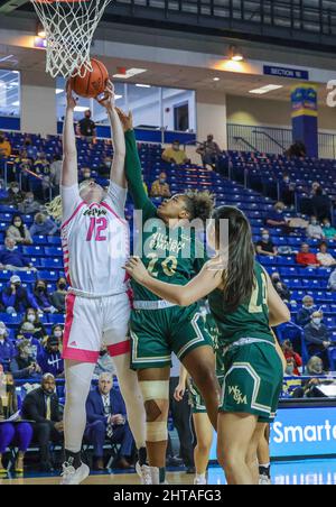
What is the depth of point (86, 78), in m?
6.645
